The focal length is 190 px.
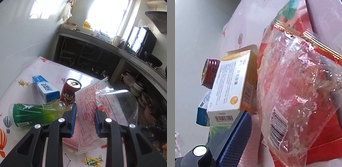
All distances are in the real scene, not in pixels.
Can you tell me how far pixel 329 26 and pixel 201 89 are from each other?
618mm

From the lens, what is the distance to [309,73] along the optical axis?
0.157m

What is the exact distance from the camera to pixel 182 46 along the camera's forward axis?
75.2cm

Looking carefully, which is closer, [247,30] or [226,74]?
[226,74]

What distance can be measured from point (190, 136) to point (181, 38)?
41.0 centimetres

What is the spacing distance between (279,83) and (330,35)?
0.238ft

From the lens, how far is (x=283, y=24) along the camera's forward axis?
220 millimetres

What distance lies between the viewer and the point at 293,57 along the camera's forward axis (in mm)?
179

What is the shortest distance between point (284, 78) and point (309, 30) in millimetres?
55

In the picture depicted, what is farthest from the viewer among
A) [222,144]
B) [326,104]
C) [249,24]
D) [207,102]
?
[249,24]

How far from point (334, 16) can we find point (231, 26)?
561 mm

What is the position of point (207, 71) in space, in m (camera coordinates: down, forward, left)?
(-0.021, 0.361, 0.101)

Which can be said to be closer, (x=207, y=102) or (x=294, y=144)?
(x=294, y=144)

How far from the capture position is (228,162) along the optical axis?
0.270 feet

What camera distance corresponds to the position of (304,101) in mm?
157

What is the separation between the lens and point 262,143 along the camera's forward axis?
0.933 ft

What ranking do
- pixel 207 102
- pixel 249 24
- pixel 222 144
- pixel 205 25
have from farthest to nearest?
pixel 205 25, pixel 249 24, pixel 207 102, pixel 222 144

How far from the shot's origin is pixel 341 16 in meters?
0.164

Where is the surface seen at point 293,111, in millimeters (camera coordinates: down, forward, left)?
(25, 165, -31)

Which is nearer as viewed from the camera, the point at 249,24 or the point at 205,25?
the point at 249,24

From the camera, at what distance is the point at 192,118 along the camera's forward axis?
0.652 m

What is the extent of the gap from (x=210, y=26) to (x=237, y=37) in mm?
363

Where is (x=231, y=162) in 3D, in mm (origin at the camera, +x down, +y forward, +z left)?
(38, 85, 15)
